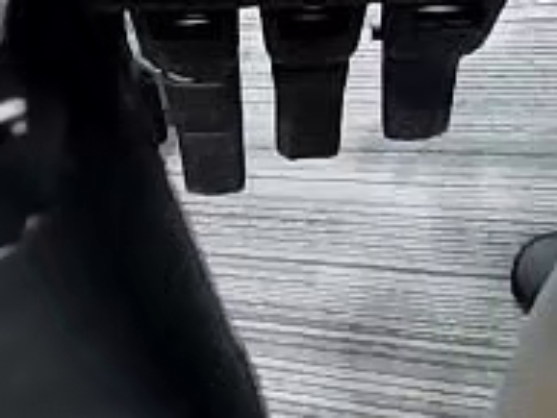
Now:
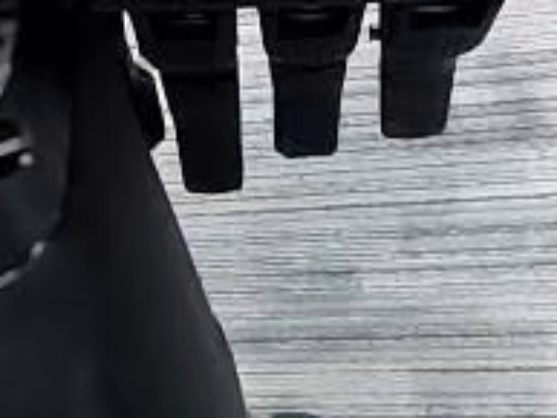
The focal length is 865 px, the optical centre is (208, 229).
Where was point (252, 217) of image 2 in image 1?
[556, 10]
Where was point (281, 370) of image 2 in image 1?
out of view
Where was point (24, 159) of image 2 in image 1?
on the gripper
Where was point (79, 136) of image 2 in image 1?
on the gripper
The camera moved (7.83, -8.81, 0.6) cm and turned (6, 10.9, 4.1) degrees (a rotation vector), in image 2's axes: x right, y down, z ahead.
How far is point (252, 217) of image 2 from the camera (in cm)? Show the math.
Match in image 1: (556, 10)
Lens distortion: small
Without the rotation = (556, 10) rotated by (-6, -10.9, -4.1) degrees = (359, 97)
Disparity in y = 97 - 217 = -120 px
Pixels from centre = 97 - 229 = -132 px
Depth = (focal length * move down - pixels from centre * move ahead) / disparity = (865 * (-8.81) - (-132) * 0.6) / (-120) = (-7620.65 - (-79.2)) / (-120) = -7541.45 / (-120) = 62.8 cm
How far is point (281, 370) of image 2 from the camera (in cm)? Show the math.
Match in image 1: out of view, so can't triangulate
Depth by eye: about 60.2 cm
